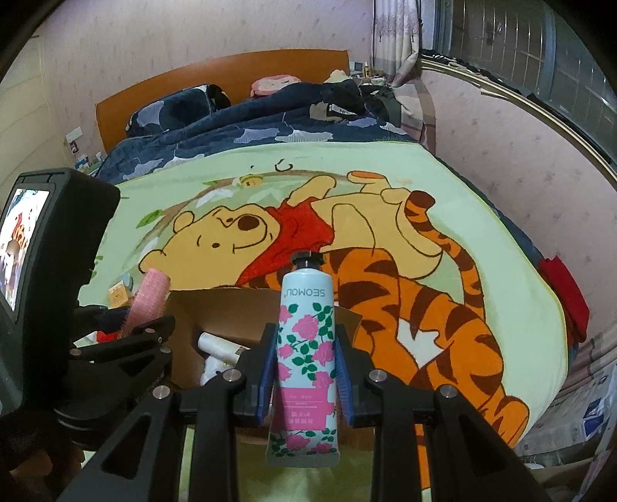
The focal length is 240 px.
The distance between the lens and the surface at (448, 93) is 94.5 cm.
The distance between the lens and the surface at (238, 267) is 46.8 cm.
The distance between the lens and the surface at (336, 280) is 45.0 cm.
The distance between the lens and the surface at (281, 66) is 120.7 cm.
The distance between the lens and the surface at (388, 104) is 112.6 cm.
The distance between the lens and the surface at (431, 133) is 119.1 cm.
